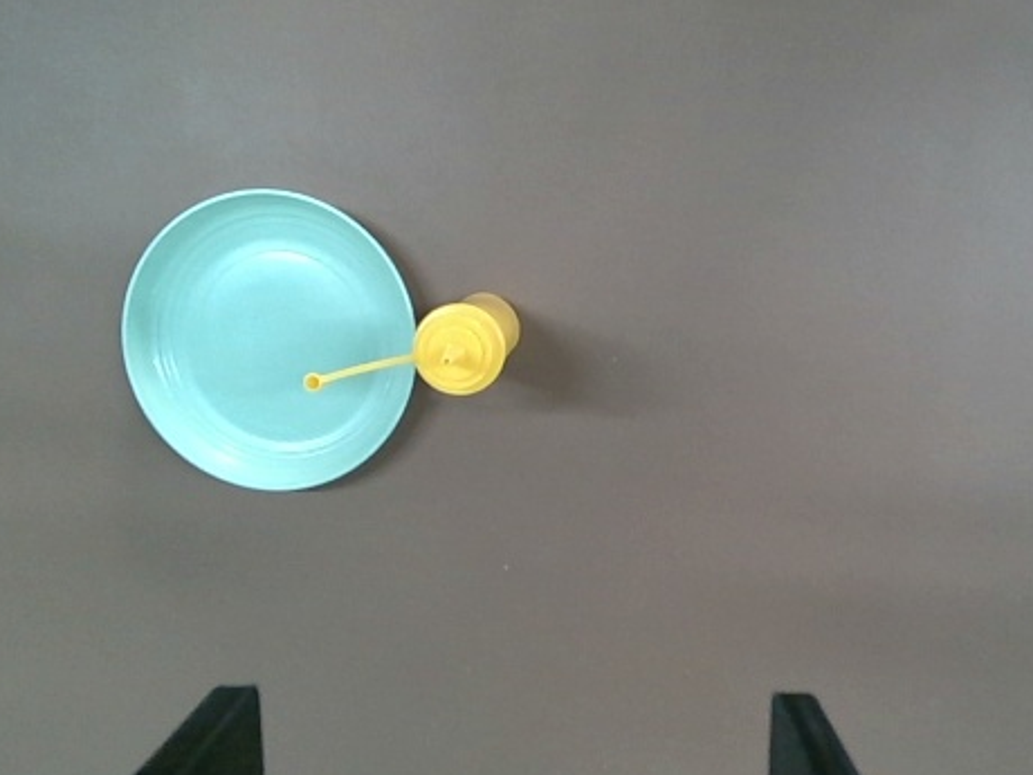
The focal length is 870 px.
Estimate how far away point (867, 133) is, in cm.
55.9
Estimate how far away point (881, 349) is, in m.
0.578
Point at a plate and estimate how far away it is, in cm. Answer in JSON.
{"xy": [263, 288], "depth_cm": 58.5}
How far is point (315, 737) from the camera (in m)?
0.638
